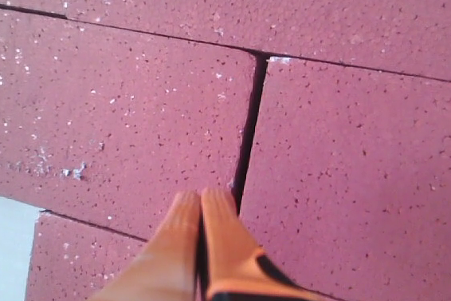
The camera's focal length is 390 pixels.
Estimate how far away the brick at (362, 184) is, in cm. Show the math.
Actual size: about 11.9 cm
Endpoints: (345, 298), (379, 73)
Size in pixels = sqrt((379 - 345)^2 + (298 - 73)^2) = 228 px
Distance = focal length * actual size / size in pixels = 390 * 11.9 / 228 = 20.4 cm
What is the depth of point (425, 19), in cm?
19.6
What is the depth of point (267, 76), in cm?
21.5
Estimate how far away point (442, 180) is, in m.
0.19
